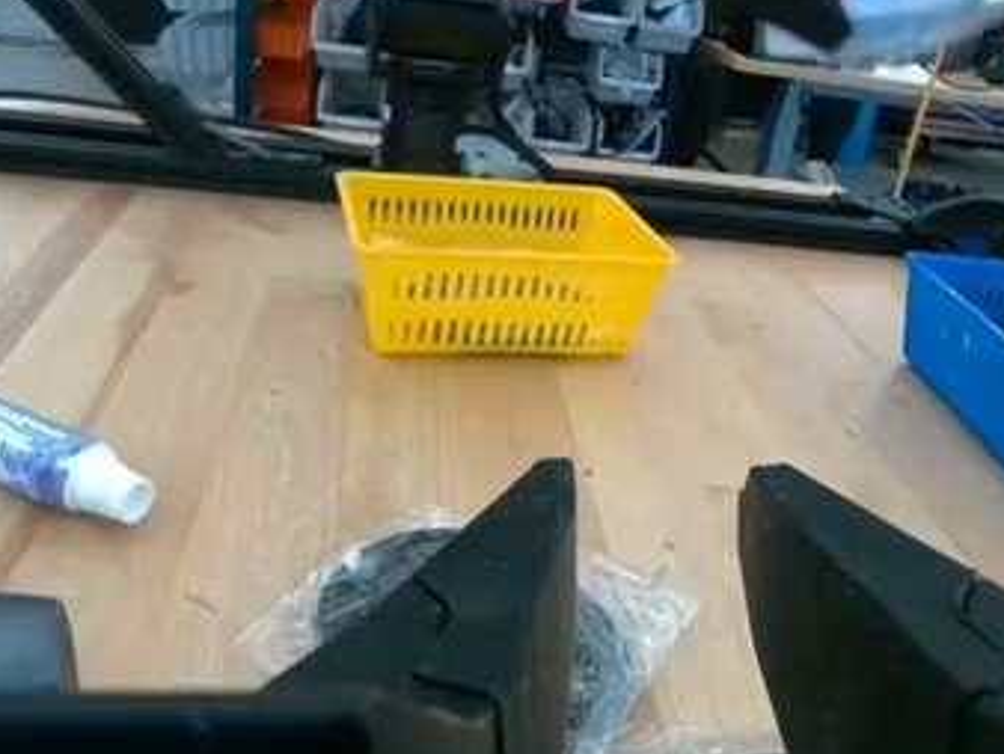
I'm about to grab the yellow bin at (506, 265). How wide is it?
A: 13.9 centimetres B: 25.1 centimetres C: 7.7 centimetres
Answer: A
